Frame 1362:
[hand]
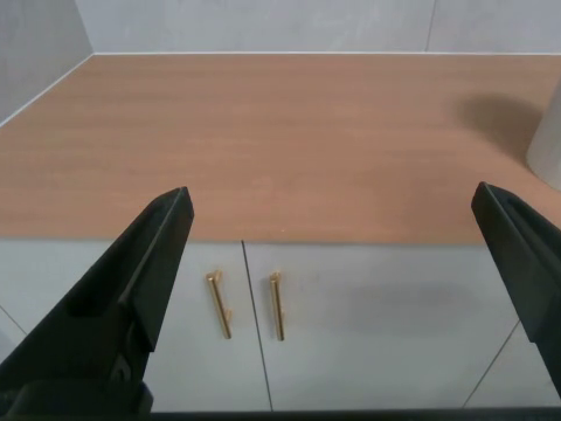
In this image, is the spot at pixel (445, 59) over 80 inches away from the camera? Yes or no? No.
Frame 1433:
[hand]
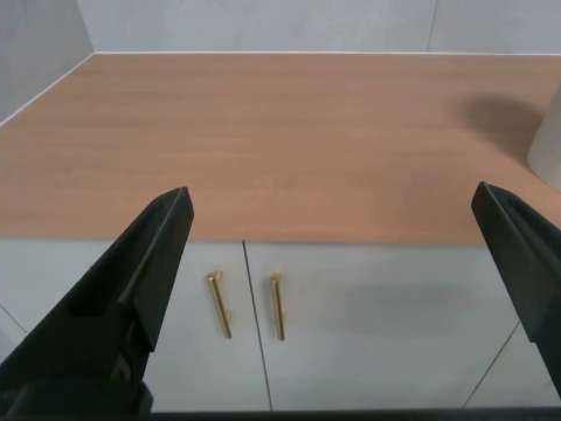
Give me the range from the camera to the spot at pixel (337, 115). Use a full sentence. Seen from the camera, the spot at pixel (337, 115) lies at a depth of 25.4 inches.
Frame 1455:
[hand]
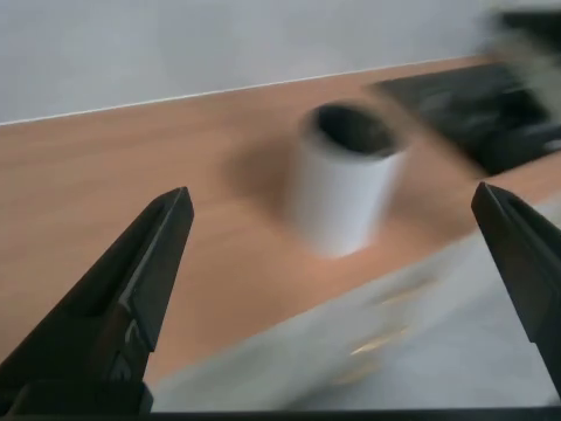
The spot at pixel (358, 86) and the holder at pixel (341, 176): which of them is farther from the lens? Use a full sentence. Measured from the camera, the farther of the spot at pixel (358, 86) and the holder at pixel (341, 176) is the spot at pixel (358, 86).
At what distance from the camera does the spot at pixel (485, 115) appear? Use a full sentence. The picture puts the spot at pixel (485, 115) at a depth of 40.0 inches.
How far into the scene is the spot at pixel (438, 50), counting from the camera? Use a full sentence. As far as I can tell, the spot at pixel (438, 50) is 48.4 inches from the camera.
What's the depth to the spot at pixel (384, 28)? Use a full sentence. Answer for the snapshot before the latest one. The distance between the camera and the spot at pixel (384, 28) comes out to 33.2 inches.
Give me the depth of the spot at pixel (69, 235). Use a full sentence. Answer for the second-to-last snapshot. The estimated depth of the spot at pixel (69, 235) from the camera is 17.8 inches.
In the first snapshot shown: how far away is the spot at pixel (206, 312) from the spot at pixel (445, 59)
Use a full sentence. A string stretched from the spot at pixel (445, 59) to the spot at pixel (206, 312) would measure 29.2 inches.
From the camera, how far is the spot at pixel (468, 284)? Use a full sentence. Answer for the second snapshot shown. The distance between the camera and the spot at pixel (468, 284) comes out to 19.3 inches.
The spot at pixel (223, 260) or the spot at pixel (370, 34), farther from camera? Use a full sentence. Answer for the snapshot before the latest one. Of the spot at pixel (223, 260) and the spot at pixel (370, 34), the more remote from the camera is the spot at pixel (370, 34).
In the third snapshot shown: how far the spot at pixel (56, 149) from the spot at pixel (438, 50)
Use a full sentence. distance from the spot at pixel (56, 149) to the spot at pixel (438, 50) is roughly 45.0 inches
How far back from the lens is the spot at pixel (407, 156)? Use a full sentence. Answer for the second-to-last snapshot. The range from the camera to the spot at pixel (407, 156) is 21.3 inches.
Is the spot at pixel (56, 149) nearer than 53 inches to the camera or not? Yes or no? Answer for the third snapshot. Yes.
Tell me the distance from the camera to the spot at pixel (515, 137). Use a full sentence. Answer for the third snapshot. In camera coordinates, the spot at pixel (515, 137) has a depth of 37.0 inches.
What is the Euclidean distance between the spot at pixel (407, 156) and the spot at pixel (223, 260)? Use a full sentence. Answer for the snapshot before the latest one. The estimated distance from the spot at pixel (223, 260) to the spot at pixel (407, 156) is 11.7 inches.
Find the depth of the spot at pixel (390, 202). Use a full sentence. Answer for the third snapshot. The spot at pixel (390, 202) has a depth from the camera of 28.4 inches.
